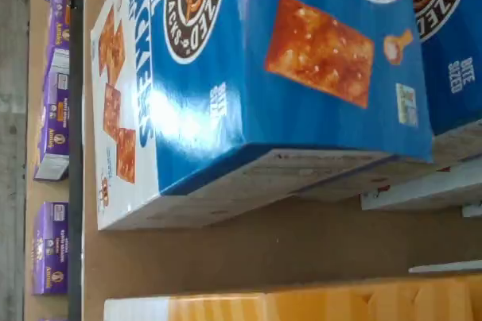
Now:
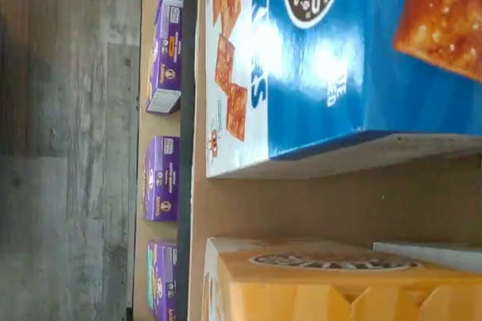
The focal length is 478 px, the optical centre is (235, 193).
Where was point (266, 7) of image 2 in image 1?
[148, 51]
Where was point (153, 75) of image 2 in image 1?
[41, 141]
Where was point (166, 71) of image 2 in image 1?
[55, 136]
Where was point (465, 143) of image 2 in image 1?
[338, 161]
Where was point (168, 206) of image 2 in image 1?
[60, 276]
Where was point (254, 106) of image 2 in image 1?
[142, 146]
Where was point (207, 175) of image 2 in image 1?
[99, 227]
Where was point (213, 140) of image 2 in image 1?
[104, 189]
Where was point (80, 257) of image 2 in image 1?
out of view
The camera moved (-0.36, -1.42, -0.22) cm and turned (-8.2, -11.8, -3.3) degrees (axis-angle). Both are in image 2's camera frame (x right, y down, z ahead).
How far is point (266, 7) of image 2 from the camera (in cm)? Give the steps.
Match in image 1: (148, 51)
Lens distortion: small
With the camera's turn undone = (148, 51) rotated by (8.2, 11.8, 3.3) degrees = (256, -27)
Disparity in y = -27 − 7 = -34 px
Pixels from centre = -27 − 193 = -220 px
Depth = (focal length × move down − pixels from centre × move ahead) / disparity = (478 × (-1.42) − (-220) × (-0.22)) / (-34) = (-678.76 − 48.4) / (-34) = -727.16 / (-34) = 21.4 cm
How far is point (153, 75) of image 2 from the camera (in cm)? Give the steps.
Match in image 1: (41, 141)
Lens distortion: small
With the camera's turn undone = (41, 141) rotated by (8.2, 11.8, 3.3) degrees = (150, 67)
Disparity in y = 67 − 75 = -8 px, too small to triangulate
Depth ≈ 82.7 cm
